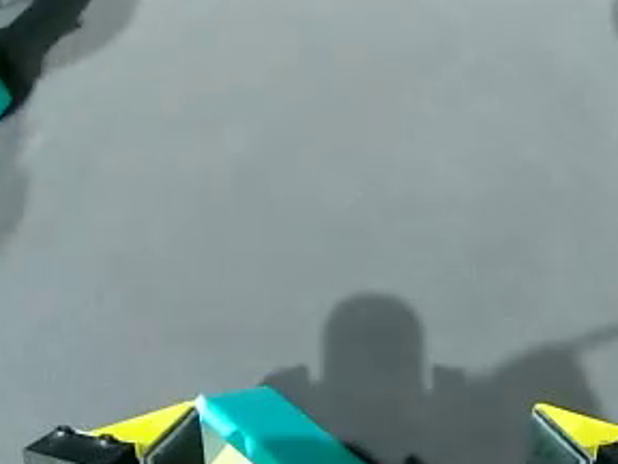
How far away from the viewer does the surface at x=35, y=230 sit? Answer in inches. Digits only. 14.2
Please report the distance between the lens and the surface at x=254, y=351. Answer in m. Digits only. 0.314
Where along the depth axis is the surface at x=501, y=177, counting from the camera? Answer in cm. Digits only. 33.6
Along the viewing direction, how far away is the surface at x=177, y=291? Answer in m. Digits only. 0.332
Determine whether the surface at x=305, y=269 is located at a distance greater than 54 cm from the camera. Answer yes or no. No.
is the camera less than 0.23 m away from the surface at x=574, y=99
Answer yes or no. No.
